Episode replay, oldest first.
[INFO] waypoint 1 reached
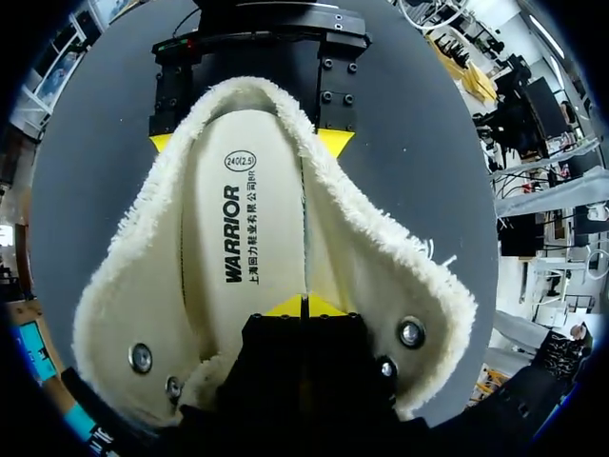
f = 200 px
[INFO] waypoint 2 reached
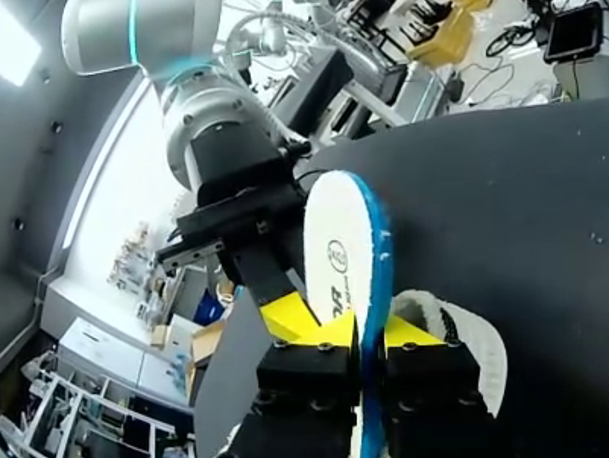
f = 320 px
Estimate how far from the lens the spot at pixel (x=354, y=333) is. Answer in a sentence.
Seen from the camera, the spot at pixel (x=354, y=333) lies at a depth of 9.8 cm.
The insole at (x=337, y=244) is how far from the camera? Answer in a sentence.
Seen from the camera, the insole at (x=337, y=244) lies at a depth of 11.3 cm.
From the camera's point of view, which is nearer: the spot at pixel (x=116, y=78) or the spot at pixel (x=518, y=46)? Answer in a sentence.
Looking at the spot at pixel (x=116, y=78) and the spot at pixel (x=518, y=46), what sits nearer the lens is the spot at pixel (x=518, y=46).
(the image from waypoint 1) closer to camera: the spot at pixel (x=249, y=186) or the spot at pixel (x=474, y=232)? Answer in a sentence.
Between the spot at pixel (x=249, y=186) and the spot at pixel (x=474, y=232), the lens is nearest to the spot at pixel (x=249, y=186).
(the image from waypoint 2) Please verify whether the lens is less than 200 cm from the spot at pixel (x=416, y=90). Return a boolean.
true
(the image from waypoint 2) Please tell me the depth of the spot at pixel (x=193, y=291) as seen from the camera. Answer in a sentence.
The camera is separated from the spot at pixel (x=193, y=291) by 437.9 cm.
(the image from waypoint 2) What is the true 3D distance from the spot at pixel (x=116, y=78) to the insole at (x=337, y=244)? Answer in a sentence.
Going straight from the spot at pixel (x=116, y=78) to the insole at (x=337, y=244) covers 499.8 cm.
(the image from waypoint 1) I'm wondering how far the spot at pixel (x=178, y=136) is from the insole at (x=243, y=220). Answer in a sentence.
From the insole at (x=243, y=220) to the spot at pixel (x=178, y=136) it is 5.3 cm.
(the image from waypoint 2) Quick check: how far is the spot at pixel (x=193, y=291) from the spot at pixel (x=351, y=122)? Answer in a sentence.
A straight line from the spot at pixel (x=193, y=291) to the spot at pixel (x=351, y=122) would be 341.8 cm long.
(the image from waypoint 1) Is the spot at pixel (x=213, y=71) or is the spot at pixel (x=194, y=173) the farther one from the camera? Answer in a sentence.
Out of the spot at pixel (x=213, y=71) and the spot at pixel (x=194, y=173), the one further from the camera is the spot at pixel (x=213, y=71).
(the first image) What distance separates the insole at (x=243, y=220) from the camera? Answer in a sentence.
Looking through the camera, the insole at (x=243, y=220) is about 9.9 cm away.
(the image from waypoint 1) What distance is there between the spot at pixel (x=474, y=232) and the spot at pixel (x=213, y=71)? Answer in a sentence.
The Euclidean distance from the spot at pixel (x=474, y=232) to the spot at pixel (x=213, y=71) measures 30.2 cm.
